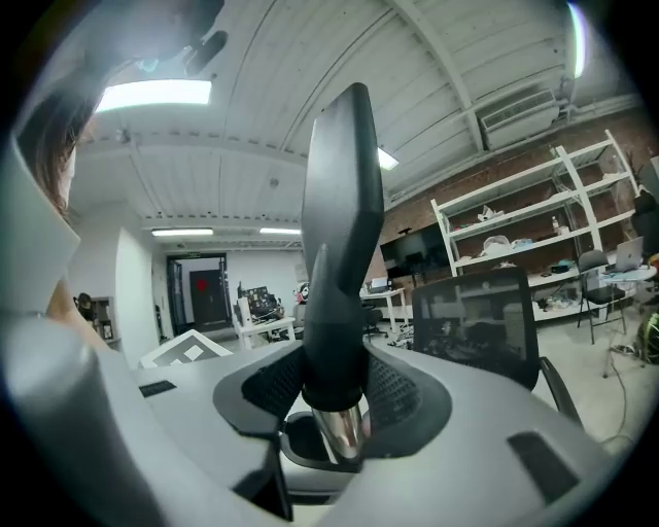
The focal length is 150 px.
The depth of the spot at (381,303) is 3.71 m.
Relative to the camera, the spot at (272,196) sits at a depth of 2.86 m.
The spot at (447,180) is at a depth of 2.39 m.
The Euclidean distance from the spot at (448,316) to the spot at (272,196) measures 3.31 m.
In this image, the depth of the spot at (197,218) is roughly 2.75 m.
